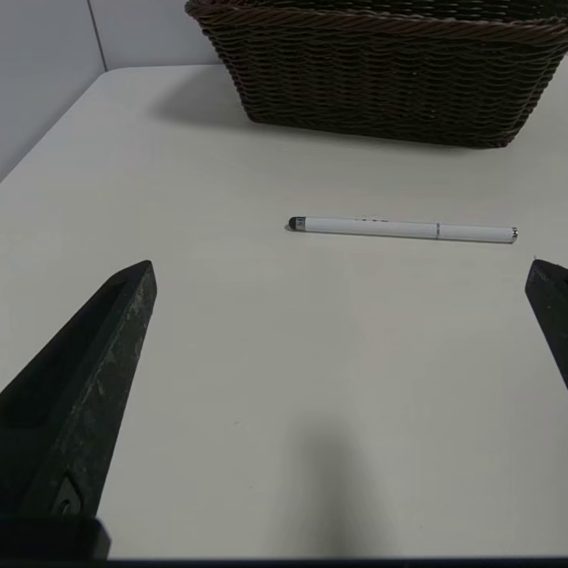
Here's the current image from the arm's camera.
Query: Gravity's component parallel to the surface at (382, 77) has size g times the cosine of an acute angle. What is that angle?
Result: 13 degrees
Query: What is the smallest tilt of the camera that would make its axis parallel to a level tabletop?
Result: 44 degrees
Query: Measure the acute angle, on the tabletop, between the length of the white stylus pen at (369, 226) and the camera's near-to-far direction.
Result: 77 degrees
